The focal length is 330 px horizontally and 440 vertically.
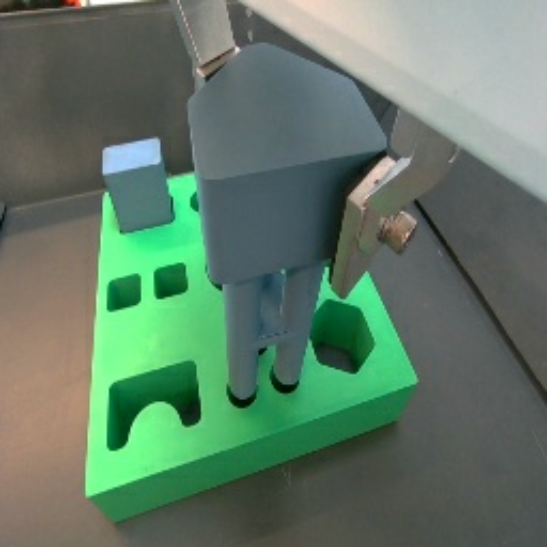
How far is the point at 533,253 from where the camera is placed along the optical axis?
1.028ft

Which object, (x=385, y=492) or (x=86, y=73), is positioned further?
(x=86, y=73)

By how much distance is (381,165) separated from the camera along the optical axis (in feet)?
0.372

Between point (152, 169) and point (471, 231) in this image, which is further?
point (471, 231)

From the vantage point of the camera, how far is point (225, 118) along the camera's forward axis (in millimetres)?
124

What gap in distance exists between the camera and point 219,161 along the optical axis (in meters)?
0.113

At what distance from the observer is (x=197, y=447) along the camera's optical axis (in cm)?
21.6

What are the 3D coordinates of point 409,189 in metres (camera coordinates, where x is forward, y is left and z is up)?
(0.098, -0.042, 0.019)

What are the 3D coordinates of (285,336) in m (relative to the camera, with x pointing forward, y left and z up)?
(0.194, -0.010, -0.027)

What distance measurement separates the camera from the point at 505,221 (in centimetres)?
33.7

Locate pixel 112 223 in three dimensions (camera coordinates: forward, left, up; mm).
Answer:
(321, 150, 37)

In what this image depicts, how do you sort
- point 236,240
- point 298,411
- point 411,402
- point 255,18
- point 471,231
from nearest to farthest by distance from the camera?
point 236,240, point 298,411, point 411,402, point 471,231, point 255,18

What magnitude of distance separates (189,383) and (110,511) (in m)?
0.082

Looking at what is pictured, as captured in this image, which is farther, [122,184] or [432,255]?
[432,255]

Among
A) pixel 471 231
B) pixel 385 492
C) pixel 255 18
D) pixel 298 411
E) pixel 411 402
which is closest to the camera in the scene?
pixel 298 411

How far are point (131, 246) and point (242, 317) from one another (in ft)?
0.589

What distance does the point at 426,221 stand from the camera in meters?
0.405

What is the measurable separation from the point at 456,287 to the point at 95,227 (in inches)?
16.09

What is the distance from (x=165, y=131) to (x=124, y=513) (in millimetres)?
324

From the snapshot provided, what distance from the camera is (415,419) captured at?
0.912 ft

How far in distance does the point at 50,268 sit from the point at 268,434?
0.935 ft

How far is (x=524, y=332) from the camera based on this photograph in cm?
30.5

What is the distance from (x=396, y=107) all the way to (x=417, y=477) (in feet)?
1.208
